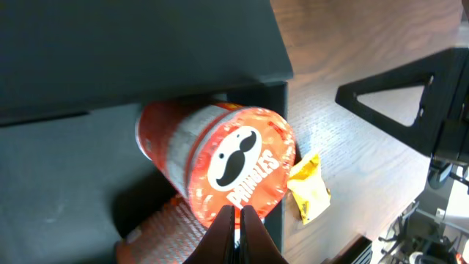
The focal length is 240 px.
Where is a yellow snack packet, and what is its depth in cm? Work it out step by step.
Pixel: (306, 186)
Opposite edges: (291, 192), (324, 183)
Apparent span = √((324 - 291)² + (192 - 183)²) = 34 px
Actual span ≈ 4.6 cm
Depth = focal length · actual span / apparent span = 240 · 4.6 / 34 = 32.5 cm
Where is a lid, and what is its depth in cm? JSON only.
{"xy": [243, 160], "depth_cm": 12.0}
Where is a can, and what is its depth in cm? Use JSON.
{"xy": [218, 145], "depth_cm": 10.9}
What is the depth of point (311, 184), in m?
0.300
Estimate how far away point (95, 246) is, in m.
0.189
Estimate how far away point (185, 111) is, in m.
0.136
